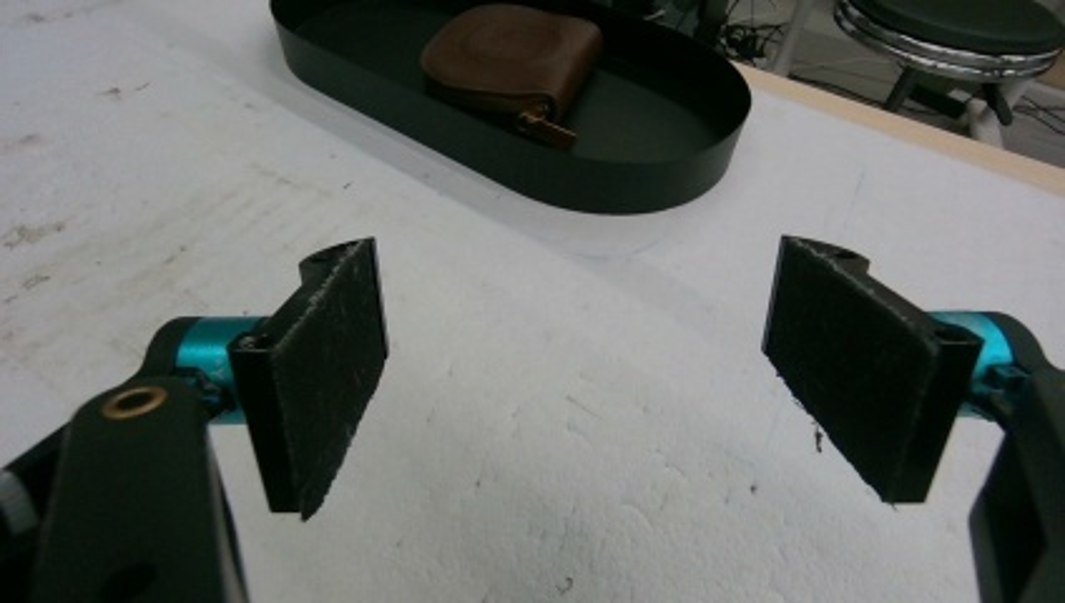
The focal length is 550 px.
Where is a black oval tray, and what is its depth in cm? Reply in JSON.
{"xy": [659, 109], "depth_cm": 32.1}
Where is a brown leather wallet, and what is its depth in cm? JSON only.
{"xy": [508, 59], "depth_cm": 28.3}
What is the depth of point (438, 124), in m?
0.26
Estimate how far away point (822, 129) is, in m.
0.32
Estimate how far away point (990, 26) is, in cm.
76.3
